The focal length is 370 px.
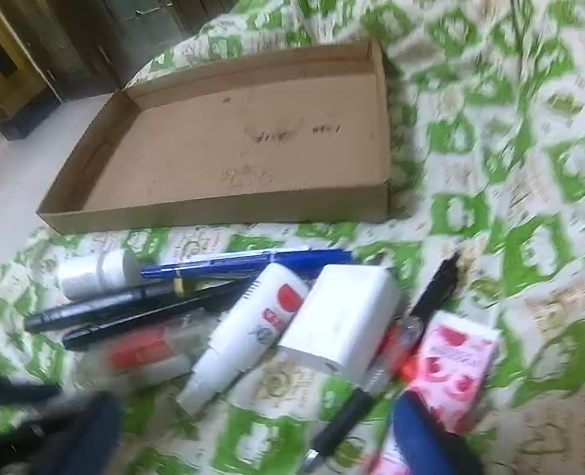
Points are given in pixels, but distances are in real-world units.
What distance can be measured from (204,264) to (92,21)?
1962mm

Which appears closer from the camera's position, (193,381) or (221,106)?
(193,381)

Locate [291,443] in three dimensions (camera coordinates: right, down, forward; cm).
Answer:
(0.1, 10.2, 16.4)

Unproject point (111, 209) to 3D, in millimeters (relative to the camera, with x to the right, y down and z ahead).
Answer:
(-134, -25, 252)

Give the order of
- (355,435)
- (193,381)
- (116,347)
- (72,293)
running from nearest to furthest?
(355,435) → (193,381) → (116,347) → (72,293)

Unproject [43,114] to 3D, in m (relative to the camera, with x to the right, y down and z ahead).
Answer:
(-1.709, -0.961, 2.072)

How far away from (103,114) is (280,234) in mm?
274

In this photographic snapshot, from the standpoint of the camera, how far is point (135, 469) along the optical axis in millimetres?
161

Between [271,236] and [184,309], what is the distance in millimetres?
75

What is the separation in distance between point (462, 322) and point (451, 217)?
79 mm

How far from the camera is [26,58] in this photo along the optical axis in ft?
6.03

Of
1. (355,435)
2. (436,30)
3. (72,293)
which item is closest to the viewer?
(355,435)

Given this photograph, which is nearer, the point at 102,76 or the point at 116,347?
the point at 116,347

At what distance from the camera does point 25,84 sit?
191.7 centimetres

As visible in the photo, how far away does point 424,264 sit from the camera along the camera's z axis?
8.28 inches

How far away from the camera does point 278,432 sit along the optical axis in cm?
16.8

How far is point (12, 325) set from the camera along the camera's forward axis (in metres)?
0.24

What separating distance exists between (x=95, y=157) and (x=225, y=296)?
247mm

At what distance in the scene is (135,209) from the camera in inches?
9.83

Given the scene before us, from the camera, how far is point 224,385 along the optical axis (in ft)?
0.61

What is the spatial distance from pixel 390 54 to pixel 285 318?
0.26m

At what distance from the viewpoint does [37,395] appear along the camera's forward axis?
0.17 meters

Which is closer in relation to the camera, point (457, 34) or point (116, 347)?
point (116, 347)
